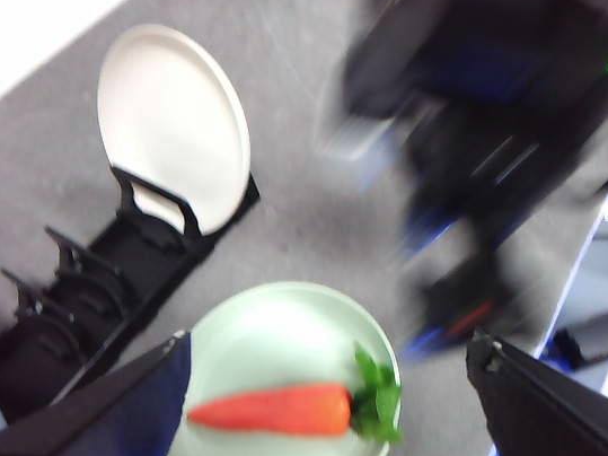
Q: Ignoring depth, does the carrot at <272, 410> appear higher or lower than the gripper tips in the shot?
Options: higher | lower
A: lower
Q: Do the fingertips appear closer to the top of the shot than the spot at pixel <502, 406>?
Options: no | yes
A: yes
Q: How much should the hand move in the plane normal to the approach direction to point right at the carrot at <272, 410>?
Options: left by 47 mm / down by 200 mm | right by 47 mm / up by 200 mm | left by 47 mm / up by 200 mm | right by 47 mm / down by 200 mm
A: left by 47 mm / down by 200 mm
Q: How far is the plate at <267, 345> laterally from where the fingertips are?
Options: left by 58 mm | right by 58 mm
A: left by 58 mm
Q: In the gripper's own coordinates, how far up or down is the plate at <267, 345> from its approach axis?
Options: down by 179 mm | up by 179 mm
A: down by 179 mm
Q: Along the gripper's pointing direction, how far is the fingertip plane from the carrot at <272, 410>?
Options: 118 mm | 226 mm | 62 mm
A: 226 mm
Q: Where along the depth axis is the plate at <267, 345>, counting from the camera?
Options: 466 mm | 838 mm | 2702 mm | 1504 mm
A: 466 mm
